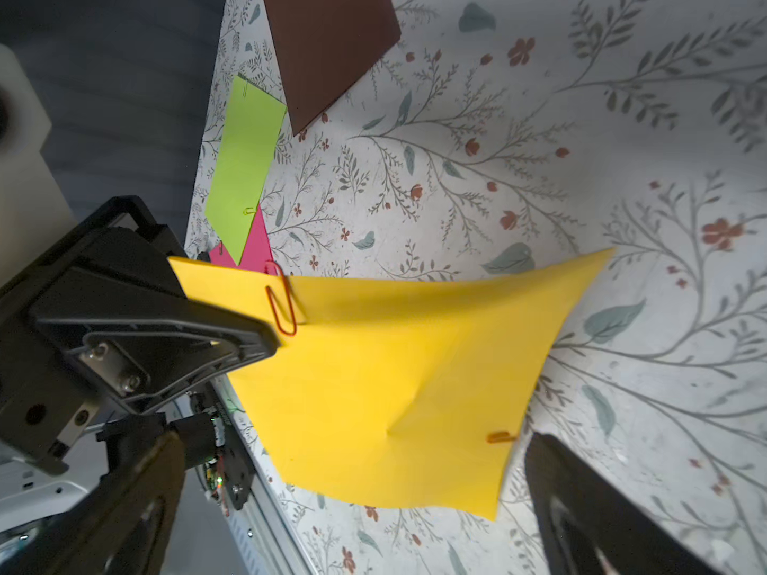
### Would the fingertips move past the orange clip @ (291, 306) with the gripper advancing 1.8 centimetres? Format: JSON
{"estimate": false}

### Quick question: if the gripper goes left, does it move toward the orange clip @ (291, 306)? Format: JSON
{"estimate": true}

